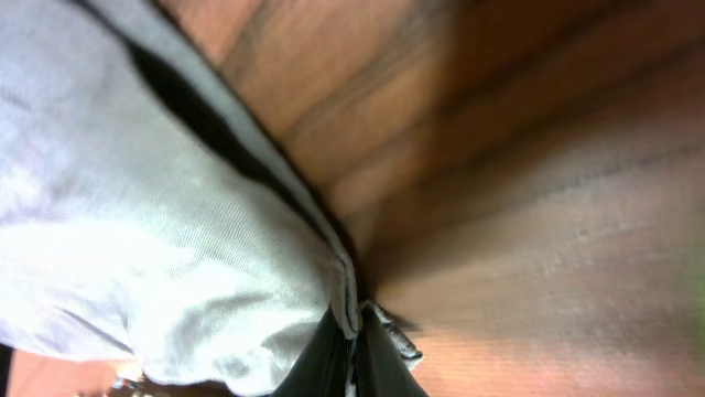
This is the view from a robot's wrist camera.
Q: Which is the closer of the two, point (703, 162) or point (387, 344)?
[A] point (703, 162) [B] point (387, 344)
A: A
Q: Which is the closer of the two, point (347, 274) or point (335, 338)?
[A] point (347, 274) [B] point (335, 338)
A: B
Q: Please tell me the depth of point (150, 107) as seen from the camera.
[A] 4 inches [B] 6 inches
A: A
